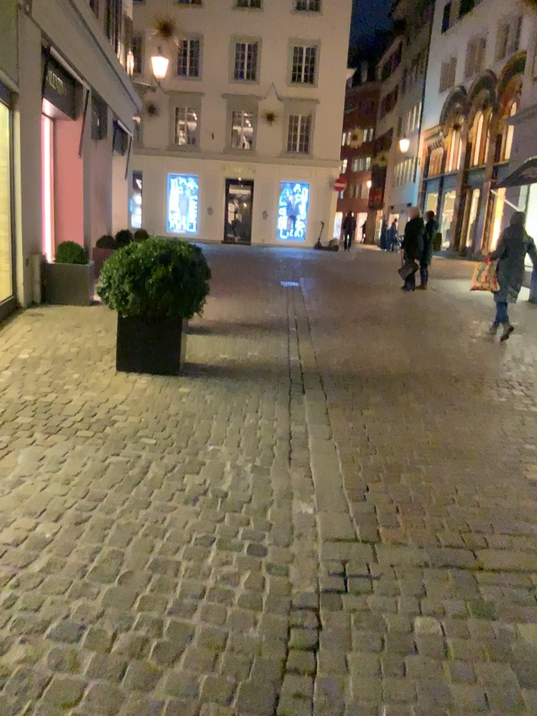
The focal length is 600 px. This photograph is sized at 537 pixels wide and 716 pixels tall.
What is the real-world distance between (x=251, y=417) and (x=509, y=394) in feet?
7.12

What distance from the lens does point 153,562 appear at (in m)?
2.21

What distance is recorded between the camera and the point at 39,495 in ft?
8.55

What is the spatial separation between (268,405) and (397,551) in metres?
1.89

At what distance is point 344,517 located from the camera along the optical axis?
2.71 m

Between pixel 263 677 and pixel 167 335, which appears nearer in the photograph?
pixel 263 677

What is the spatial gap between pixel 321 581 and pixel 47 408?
86.5 inches

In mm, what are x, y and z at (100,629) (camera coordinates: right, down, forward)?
(-514, 860, 1839)

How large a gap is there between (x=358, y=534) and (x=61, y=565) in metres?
1.21

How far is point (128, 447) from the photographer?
324cm

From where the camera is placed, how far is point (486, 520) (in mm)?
2738

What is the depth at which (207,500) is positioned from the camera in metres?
2.74

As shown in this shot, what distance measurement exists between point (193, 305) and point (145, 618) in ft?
10.1

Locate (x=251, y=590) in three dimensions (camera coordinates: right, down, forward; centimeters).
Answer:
(-6, 86, 213)

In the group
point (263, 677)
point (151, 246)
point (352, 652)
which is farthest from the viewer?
point (151, 246)

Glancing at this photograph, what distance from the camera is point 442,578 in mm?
2271

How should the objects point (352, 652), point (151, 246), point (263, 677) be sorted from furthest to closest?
point (151, 246)
point (352, 652)
point (263, 677)

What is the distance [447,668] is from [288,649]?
1.60ft

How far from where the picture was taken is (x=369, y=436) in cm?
374

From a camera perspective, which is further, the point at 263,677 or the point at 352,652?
the point at 352,652

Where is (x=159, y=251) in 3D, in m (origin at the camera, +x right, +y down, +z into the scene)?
(-0.81, -0.74, 4.46)

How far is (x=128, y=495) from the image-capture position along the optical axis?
8.85ft
